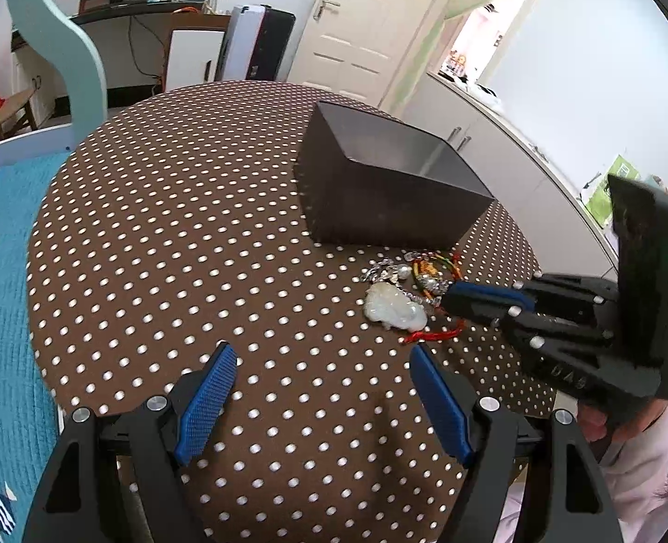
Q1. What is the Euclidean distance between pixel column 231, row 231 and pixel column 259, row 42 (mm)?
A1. about 1634 millimetres

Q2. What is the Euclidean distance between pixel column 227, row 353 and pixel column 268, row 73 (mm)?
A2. about 1784 millimetres

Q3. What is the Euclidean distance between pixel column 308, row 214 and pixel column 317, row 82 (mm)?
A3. about 2163 millimetres

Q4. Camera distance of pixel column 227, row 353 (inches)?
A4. about 4.2 inches

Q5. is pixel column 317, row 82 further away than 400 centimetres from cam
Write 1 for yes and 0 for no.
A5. 0

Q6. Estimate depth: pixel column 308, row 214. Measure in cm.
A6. about 20.1 centimetres

